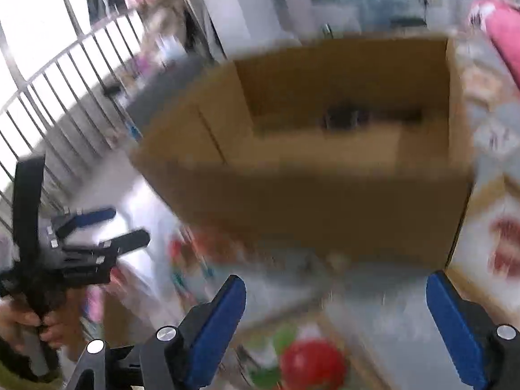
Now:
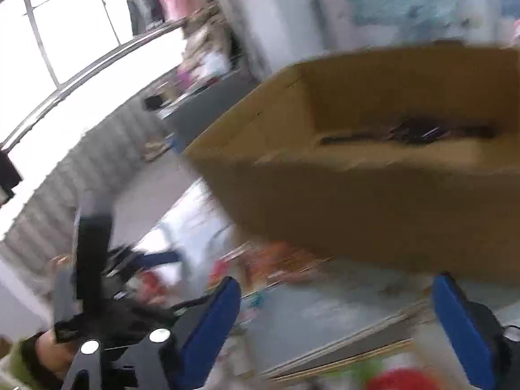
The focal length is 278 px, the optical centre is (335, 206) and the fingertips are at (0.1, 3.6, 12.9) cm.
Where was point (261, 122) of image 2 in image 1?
[199, 116]
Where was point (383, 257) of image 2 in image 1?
[300, 239]
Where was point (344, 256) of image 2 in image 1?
[267, 240]
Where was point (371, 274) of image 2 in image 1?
[289, 255]
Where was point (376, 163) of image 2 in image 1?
[287, 167]
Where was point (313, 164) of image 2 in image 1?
[232, 167]
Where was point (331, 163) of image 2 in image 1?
[251, 166]
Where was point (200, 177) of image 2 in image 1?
[141, 175]
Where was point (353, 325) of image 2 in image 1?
[274, 300]
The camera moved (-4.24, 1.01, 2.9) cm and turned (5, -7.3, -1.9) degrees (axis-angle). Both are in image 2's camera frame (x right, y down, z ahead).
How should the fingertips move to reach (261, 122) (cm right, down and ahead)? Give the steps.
In image 1: (199, 116)
Lens distortion: too large to triangulate
Estimated depth ≈ 29.6 cm
Right of the camera ≈ -8.4 cm
Down from the camera ≈ -9.5 cm
From the fingertips = (right, down, depth) - fingertips = (-8.4, -9.5, 29.6) - (0.1, 3.6, 12.9) = (-8.5, -13.1, 16.7) cm
Between the fingers? no
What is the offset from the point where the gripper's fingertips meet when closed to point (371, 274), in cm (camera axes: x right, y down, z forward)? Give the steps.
In image 1: (289, 255)
Lens distortion: small
Corrected for the turn = (289, 255) rotated by (-5, 7.3, 1.9) degrees = (322, 279)
Parallax in x = 322 - 371 = -49 px
Pixels from centre = 322 - 335 = -13 px
Depth = (focal length * move right - pixels from centre * move ahead) / parallax = (278 * (-4.24) - (-13) * 2.9) / (-49) = (-1178.72 - (-37.7)) / (-49) = -1141.02 / (-49) = 23.3 cm
Right of the camera ≈ 3.1 cm
Down from the camera ≈ 5.9 cm
From the fingertips = (right, down, depth) - fingertips = (3.1, 5.9, 23.3) - (0.1, 3.6, 12.9) = (3.0, 2.3, 10.4) cm
Between the fingers? no
